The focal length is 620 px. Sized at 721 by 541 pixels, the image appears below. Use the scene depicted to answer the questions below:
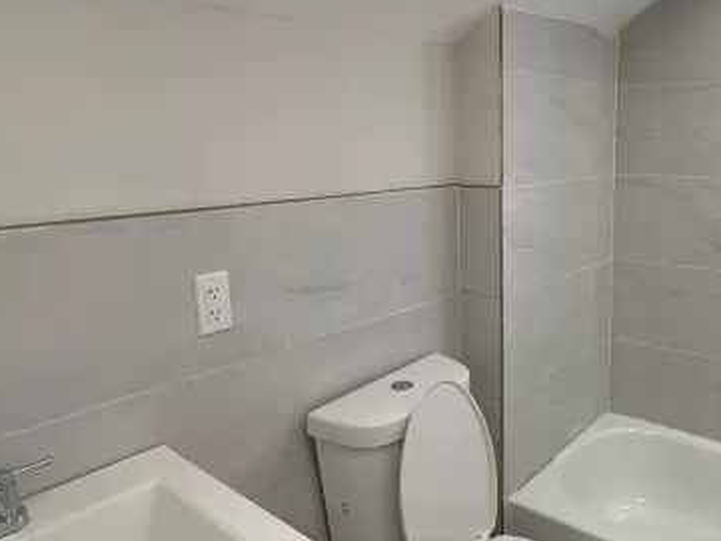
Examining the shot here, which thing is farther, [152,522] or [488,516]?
[488,516]

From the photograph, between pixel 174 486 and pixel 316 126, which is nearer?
pixel 174 486

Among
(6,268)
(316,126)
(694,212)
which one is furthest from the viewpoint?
(694,212)

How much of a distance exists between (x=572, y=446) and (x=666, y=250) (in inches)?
30.4

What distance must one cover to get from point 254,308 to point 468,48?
900 millimetres

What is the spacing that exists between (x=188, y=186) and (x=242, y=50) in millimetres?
300

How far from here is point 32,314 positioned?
3.79ft

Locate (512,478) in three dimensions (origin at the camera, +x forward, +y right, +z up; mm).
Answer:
(1892, 483, -651)

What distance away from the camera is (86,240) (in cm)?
119

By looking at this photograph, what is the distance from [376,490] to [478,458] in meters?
0.33

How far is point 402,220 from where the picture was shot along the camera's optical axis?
165cm

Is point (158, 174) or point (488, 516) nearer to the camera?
point (158, 174)

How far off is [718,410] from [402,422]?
126 cm

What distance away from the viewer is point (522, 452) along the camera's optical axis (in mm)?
1919

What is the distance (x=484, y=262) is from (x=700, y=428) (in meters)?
1.08

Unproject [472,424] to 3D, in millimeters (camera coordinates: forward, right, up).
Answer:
(1643, 309, -413)

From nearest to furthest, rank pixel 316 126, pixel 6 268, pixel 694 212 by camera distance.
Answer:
pixel 6 268 < pixel 316 126 < pixel 694 212

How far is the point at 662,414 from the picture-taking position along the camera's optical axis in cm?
215

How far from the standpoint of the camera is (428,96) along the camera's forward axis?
1.67 metres

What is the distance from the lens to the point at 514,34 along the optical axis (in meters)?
1.61

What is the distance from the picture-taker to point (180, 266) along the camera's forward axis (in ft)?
4.28

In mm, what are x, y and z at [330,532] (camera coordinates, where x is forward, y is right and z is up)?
(1608, -59, -657)

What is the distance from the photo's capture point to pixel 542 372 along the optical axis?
6.34ft
